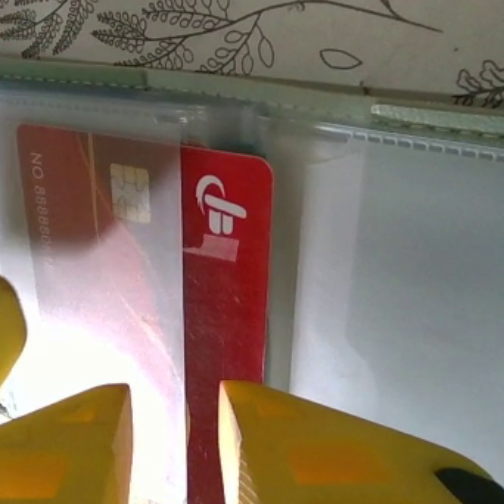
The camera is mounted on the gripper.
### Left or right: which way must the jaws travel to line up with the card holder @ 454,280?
Right.

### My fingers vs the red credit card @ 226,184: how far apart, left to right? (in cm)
0.8 centimetres to the right.

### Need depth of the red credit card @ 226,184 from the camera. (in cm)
Around 9.5 centimetres.

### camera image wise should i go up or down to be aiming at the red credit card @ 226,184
Up.

